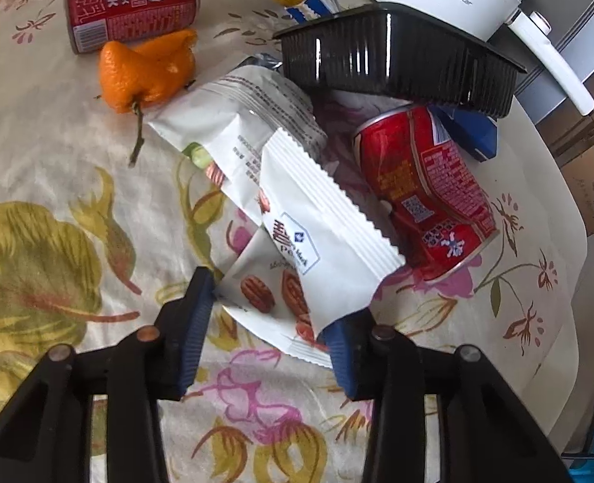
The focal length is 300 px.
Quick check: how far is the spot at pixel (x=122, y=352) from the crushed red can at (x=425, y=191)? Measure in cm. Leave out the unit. 14
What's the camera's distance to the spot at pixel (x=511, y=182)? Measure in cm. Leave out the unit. 22
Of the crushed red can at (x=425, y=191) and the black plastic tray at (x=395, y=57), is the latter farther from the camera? no
